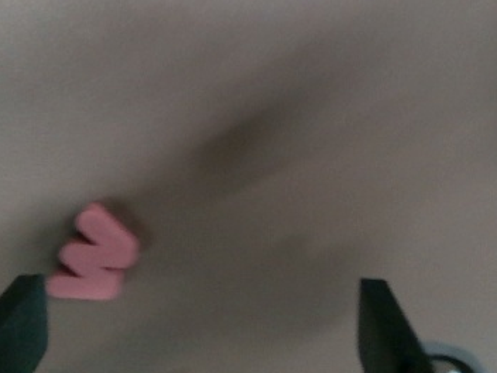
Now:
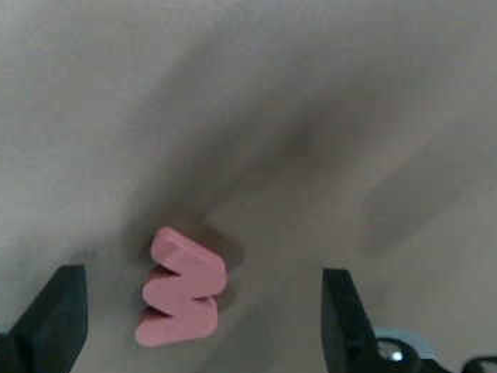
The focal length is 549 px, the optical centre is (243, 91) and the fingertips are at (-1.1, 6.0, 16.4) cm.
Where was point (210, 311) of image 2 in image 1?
[116, 279]
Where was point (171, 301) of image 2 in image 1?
[83, 265]
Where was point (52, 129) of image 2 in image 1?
[22, 99]
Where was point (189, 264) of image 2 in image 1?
[107, 237]
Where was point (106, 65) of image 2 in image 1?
[83, 56]
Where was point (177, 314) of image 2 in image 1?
[86, 276]
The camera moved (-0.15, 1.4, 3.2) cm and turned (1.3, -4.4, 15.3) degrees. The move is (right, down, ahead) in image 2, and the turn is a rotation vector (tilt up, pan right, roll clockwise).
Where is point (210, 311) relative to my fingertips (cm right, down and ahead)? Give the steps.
In image 1: (116, 279)
Lens distortion: small
With the camera's turn undone = (116, 279) rotated by (-1.3, 4.4, -15.3) degrees = (214, 312)
Shift in x = 214 − 210 = 4 px, too small to triangulate
Depth by eye ≈ 16.6 cm
Right of the camera = (x − centre x) × depth / focal length = (210 − 243) × 16.6 / 549 = -1.0 cm
Down from the camera = (y − centre y) × depth / focal length = (311 − 91) × 16.6 / 549 = 6.7 cm
From the fingertips = (right, down, depth) − fingertips = (-1.0, 6.7, 16.6) − (-1.1, 6.0, 16.4) = (0.1, 0.7, 0.2) cm
Between the fingers? yes
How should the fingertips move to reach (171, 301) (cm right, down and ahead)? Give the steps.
In image 1: (83, 265)
Lens distortion: small
With the camera's turn undone = (83, 265) rotated by (-1.3, 4.4, -15.3) degrees = (179, 306)
Shift in x = 179 − 171 = 8 px, too small to triangulate
Depth by eye ≈ 16.5 cm
Right of the camera = (x − centre x) × depth / focal length = (171 − 243) × 16.5 / 549 = -2.2 cm
Down from the camera = (y − centre y) × depth / focal length = (301 − 91) × 16.5 / 549 = 6.3 cm
From the fingertips = (right, down, depth) − fingertips = (-2.2, 6.3, 16.5) − (-1.1, 6.0, 16.4) = (-1.1, 0.3, 0.1) cm
Between the fingers? yes
